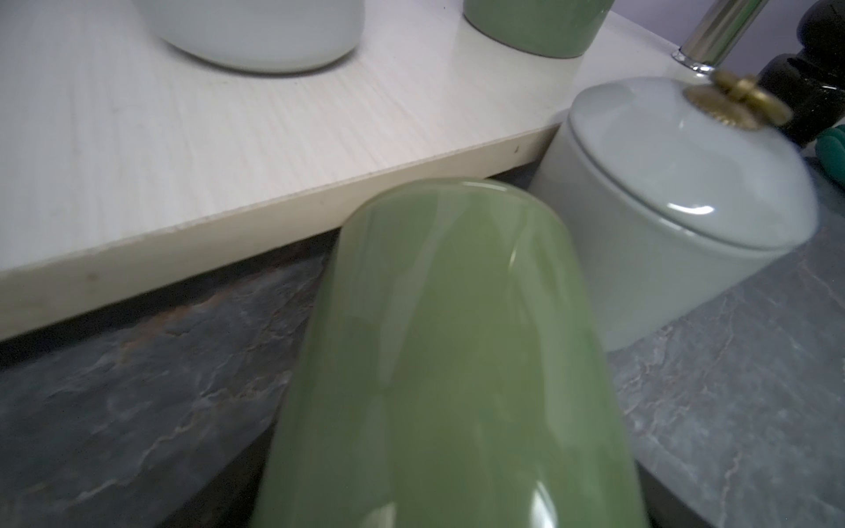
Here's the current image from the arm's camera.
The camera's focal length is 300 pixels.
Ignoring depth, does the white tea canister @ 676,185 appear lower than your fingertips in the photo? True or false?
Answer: False
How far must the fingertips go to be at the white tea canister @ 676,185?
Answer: 9.5 centimeters
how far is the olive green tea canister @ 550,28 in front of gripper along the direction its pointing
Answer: 11.7 centimeters
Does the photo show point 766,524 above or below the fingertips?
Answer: Below
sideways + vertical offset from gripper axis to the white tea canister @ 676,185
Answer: Right 6.3 centimeters / up 7.0 centimeters
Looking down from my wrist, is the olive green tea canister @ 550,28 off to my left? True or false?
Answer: False
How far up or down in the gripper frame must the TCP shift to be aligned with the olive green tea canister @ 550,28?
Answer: Up 11.8 centimeters
